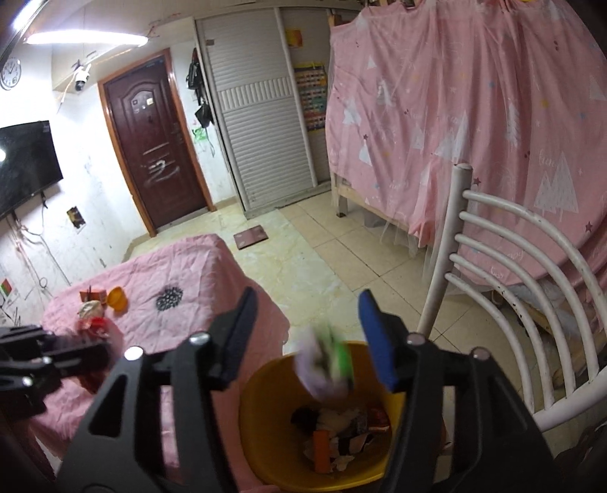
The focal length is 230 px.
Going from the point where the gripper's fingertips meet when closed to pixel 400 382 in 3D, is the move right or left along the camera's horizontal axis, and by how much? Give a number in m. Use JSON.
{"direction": "right", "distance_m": 0.028}

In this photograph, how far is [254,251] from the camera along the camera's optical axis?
5.677ft

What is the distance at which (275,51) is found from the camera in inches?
62.05

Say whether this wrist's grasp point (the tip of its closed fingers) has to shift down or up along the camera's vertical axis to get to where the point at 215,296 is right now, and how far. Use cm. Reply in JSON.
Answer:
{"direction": "down", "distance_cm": 4.1}

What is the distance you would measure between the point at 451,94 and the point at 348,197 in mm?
1060

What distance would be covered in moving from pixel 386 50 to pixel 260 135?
4.320ft

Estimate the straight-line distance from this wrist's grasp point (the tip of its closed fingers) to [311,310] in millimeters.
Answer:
1103

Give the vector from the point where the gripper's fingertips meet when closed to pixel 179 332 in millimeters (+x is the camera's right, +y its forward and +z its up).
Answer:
(-155, 103, -76)

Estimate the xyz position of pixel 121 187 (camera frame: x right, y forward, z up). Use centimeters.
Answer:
(-211.9, 199.6, 58.3)

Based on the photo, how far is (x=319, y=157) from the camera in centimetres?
227.2

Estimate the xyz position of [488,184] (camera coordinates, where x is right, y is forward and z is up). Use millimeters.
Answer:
(722, 709, 218)

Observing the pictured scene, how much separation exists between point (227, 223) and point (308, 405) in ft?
6.884

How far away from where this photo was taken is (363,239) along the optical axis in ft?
5.275

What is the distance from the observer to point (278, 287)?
1373mm

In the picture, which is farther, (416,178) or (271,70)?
(271,70)

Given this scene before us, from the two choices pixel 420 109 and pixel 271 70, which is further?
pixel 271 70

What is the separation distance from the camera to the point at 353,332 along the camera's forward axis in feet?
3.351

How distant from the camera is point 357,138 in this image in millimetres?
1331

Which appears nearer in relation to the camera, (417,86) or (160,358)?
(160,358)

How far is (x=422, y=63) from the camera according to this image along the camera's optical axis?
768mm

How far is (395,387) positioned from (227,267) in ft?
1.168

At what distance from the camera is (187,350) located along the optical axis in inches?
2.61

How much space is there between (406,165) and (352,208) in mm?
824

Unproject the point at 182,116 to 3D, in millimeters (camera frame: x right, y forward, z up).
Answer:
(-1341, 1985, 1314)

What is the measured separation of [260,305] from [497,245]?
90.3 centimetres

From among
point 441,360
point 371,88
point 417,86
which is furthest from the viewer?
point 371,88

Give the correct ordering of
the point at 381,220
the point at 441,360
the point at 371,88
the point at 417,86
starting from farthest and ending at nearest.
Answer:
the point at 381,220 → the point at 371,88 → the point at 417,86 → the point at 441,360
